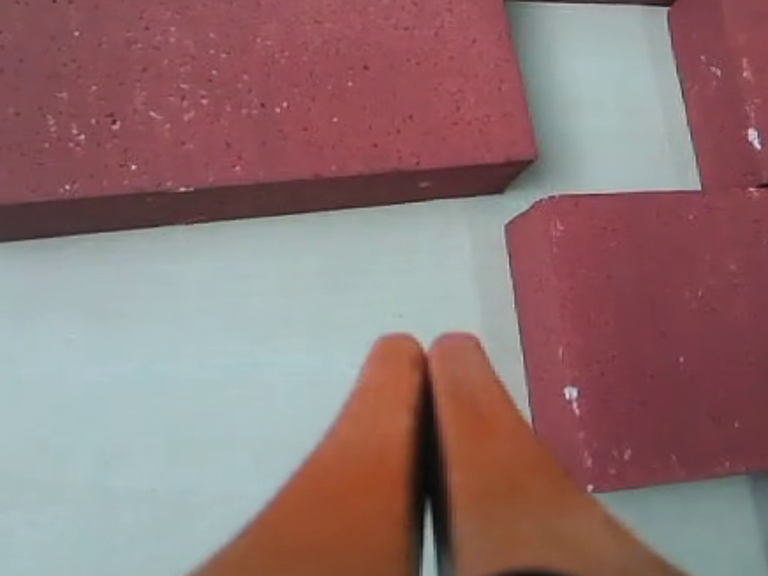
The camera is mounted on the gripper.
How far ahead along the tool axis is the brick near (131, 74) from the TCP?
It's 23.7cm.

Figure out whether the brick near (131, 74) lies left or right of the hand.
Going by the photo, left.

